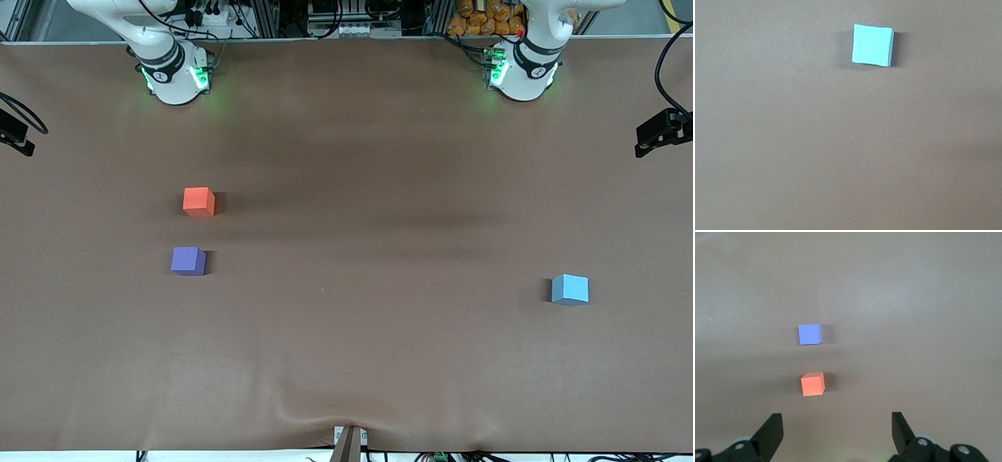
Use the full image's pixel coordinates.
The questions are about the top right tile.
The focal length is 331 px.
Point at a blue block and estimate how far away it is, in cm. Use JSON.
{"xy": [872, 44], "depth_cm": 53.6}
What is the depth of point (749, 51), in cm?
58.9
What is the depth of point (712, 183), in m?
0.650
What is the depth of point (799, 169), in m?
0.635
